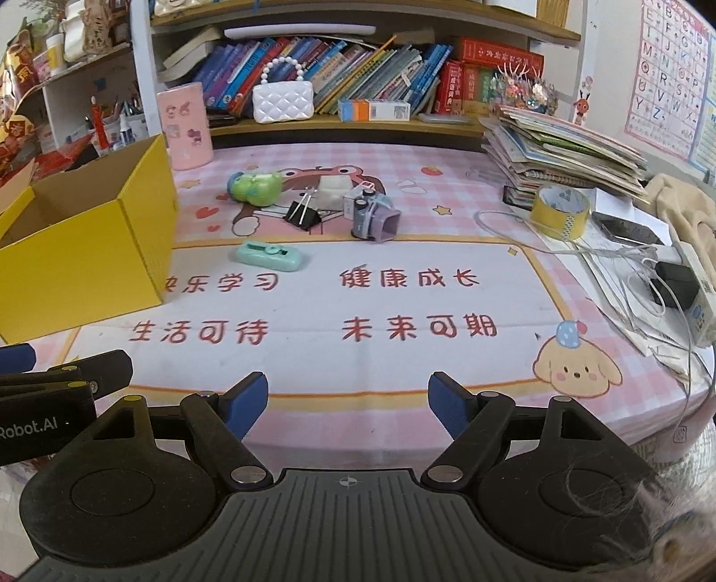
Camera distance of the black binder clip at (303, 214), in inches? 14.8 in
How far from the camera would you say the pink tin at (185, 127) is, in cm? 48.8 cm
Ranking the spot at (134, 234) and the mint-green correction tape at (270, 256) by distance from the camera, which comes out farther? the mint-green correction tape at (270, 256)
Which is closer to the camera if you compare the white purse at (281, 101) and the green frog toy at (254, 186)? the green frog toy
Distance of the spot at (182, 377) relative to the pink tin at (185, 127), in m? 0.469 m
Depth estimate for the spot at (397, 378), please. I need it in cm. 23.8 cm
